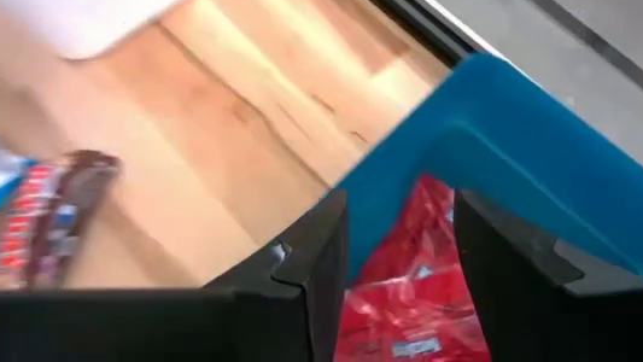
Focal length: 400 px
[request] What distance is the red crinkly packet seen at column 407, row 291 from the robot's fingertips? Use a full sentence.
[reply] The straight-line distance between the gripper tips and the red crinkly packet seen at column 407, row 291 is 12.5 centimetres.
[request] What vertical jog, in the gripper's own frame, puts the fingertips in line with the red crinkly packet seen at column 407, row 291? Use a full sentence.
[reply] For the arm to point straight at the red crinkly packet seen at column 407, row 291, its up/down shift in the gripper's frame is 9.7 centimetres down.
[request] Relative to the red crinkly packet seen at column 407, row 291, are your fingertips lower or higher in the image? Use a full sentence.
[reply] In the image, the fingertips appear higher than the red crinkly packet seen at column 407, row 291.
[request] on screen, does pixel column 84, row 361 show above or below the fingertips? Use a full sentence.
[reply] In the image, pixel column 84, row 361 is below the fingertips.
